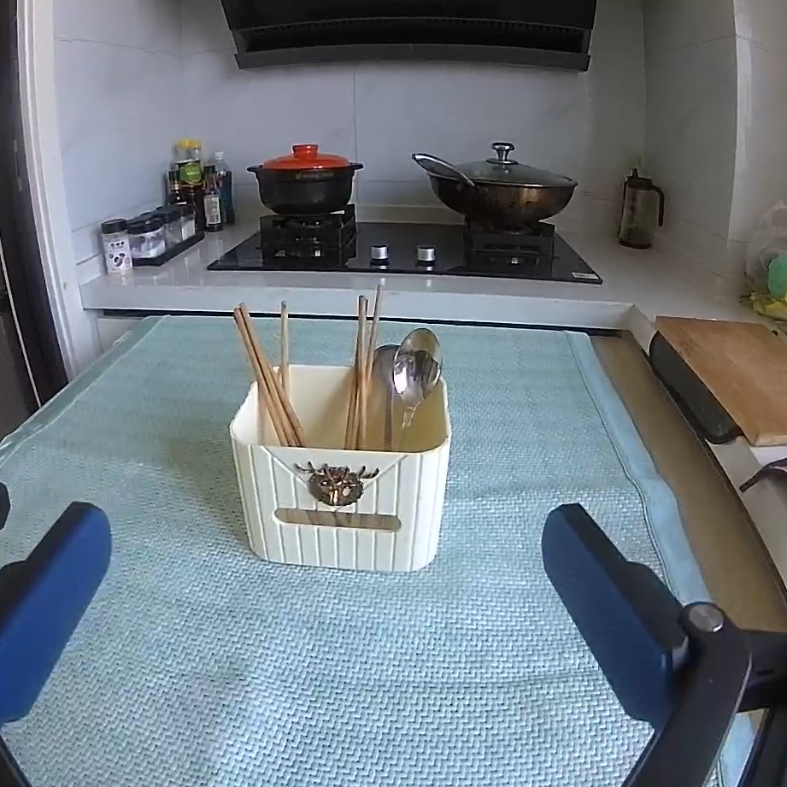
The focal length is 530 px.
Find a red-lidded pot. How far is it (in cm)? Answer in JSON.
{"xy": [301, 184], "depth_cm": 104.5}
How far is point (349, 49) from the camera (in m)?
1.119
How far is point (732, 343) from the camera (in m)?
0.563
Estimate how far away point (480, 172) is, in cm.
95.9
